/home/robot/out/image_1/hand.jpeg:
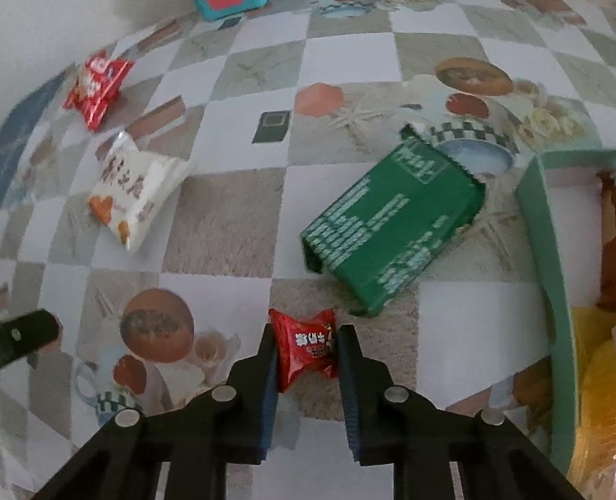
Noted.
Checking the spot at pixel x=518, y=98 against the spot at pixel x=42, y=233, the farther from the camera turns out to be the spot at pixel x=42, y=233.
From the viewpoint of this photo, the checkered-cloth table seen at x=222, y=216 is 6.6 inches away.
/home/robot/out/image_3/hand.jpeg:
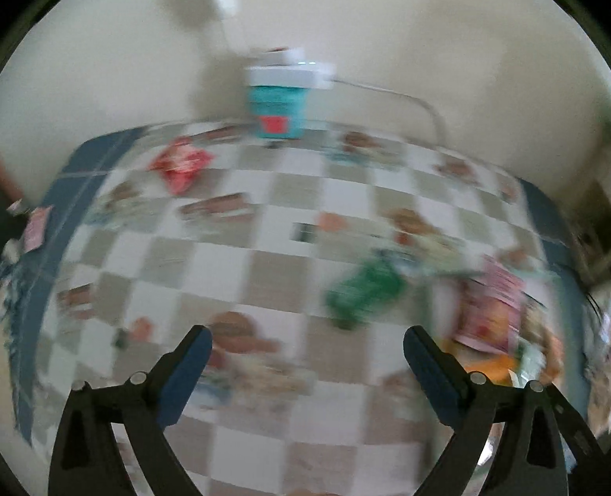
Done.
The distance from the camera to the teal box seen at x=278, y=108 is 12.1 inches.
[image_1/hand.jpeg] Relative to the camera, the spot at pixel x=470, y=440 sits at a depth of 2.4 inches.
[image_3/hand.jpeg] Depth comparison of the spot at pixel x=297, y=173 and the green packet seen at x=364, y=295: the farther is the spot at pixel x=297, y=173.
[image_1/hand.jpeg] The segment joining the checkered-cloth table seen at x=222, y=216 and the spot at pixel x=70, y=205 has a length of 6.2 inches.
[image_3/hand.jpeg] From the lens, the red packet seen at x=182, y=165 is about 11.0 inches away.
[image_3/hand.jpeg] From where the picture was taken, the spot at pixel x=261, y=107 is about 12.1 inches away.
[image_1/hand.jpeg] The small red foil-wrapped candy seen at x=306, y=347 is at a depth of 4.3 inches.
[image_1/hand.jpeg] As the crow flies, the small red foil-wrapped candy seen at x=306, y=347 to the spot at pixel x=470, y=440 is 2.5 inches.
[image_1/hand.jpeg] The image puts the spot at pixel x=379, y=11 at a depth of 8.2 inches.
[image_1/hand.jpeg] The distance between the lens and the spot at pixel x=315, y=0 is 9.2 inches.
